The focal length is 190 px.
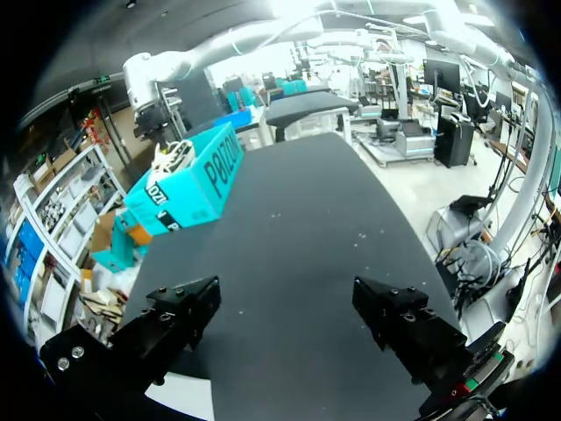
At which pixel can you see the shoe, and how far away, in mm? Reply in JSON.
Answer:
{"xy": [171, 158], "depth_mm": 442}

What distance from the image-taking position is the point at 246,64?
3.387m

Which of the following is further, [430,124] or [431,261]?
[430,124]

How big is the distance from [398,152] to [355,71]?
8.983ft

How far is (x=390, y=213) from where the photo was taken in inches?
13.13

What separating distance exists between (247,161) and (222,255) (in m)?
0.422

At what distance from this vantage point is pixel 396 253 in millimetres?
270

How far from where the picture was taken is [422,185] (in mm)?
1385

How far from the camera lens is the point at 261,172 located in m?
0.576

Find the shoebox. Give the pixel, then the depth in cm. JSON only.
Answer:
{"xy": [188, 180], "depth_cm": 36.4}

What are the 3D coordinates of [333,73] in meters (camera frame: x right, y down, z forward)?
(1.136, -3.660, 3.566)

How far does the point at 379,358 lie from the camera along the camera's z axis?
165 millimetres

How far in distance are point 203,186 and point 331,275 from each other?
1.093 ft

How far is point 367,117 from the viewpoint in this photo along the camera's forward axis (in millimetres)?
2668

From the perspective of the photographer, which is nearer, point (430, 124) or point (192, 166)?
point (192, 166)

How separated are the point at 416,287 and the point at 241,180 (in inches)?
21.35

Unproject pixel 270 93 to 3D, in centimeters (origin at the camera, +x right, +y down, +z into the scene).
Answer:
(-45.6, -306.3, 383.8)

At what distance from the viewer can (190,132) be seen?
1385 mm

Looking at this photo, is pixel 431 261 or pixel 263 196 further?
pixel 263 196
